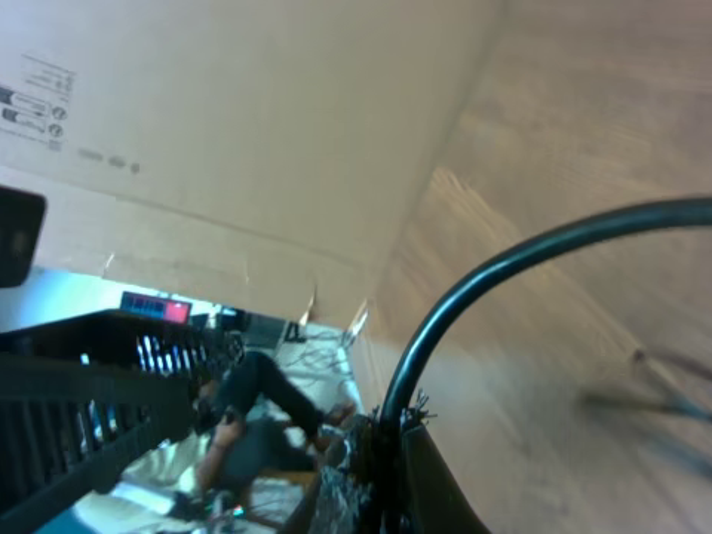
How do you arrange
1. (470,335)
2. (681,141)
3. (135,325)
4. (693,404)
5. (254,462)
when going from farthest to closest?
(254,462)
(470,335)
(681,141)
(693,404)
(135,325)

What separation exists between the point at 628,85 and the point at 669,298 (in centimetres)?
22.5

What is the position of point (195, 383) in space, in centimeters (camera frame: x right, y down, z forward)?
(-8.1, 5.9, 25.3)

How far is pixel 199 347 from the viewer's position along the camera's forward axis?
0.260m

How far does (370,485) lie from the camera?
0.066m

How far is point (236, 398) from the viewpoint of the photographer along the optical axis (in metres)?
2.097

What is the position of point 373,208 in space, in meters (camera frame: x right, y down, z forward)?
(0.032, -0.102, 0.841)

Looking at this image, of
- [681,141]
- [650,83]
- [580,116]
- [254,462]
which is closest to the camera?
[681,141]

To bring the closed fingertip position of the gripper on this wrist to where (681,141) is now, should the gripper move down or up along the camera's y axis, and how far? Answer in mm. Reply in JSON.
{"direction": "up", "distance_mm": 141}

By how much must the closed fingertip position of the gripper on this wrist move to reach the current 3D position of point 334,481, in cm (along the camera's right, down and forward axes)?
(-1.1, -0.5, -2.9)

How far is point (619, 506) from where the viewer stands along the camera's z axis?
36.7 cm

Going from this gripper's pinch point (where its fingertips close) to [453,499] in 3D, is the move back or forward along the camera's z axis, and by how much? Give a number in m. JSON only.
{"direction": "back", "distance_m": 0.033}

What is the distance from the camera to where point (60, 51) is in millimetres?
645

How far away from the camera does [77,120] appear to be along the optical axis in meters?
0.685

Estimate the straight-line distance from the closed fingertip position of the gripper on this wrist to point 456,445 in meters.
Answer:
0.530

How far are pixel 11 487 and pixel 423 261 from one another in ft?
2.101

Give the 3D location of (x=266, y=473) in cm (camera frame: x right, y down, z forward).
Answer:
(-33.4, 78.3, 185.2)

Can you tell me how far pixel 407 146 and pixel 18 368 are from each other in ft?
2.347

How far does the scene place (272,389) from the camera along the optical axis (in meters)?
2.276

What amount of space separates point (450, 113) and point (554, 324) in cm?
44.7

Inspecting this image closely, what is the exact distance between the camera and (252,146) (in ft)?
2.448

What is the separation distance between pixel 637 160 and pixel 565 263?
0.387 feet

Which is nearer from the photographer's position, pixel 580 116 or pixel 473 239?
pixel 580 116

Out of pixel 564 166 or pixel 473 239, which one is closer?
pixel 564 166

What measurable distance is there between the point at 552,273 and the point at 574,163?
121 mm

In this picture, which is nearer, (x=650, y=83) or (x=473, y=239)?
(x=650, y=83)

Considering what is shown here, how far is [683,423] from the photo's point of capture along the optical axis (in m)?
0.334
